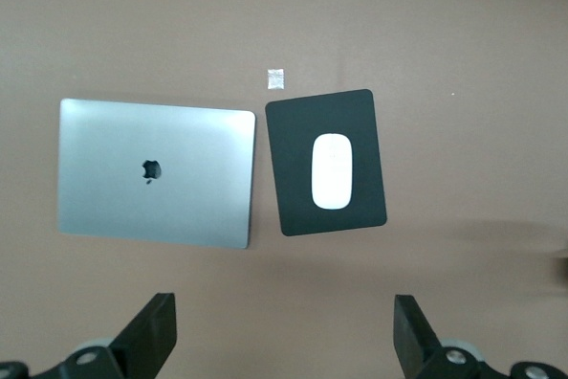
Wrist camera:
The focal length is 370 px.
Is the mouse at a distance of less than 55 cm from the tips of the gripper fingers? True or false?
True
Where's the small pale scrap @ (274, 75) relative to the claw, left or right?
Left
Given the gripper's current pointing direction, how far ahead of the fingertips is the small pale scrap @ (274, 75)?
~41.0 cm
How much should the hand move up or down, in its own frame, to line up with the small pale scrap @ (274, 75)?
Up: 15.9 cm
